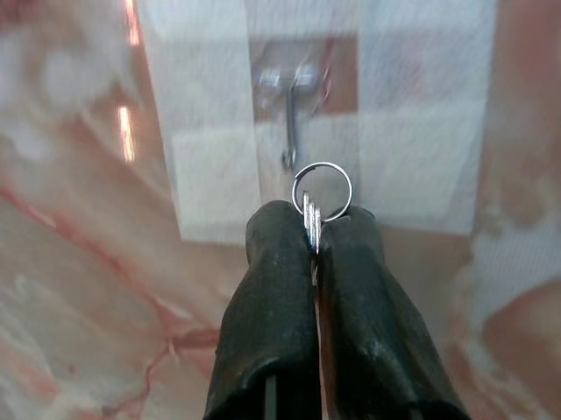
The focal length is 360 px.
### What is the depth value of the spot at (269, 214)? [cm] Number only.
10.6

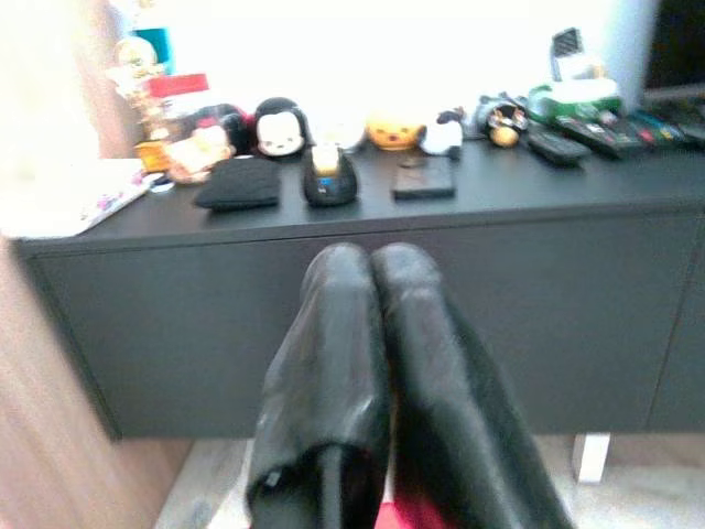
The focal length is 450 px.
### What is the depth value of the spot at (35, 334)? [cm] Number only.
59.2

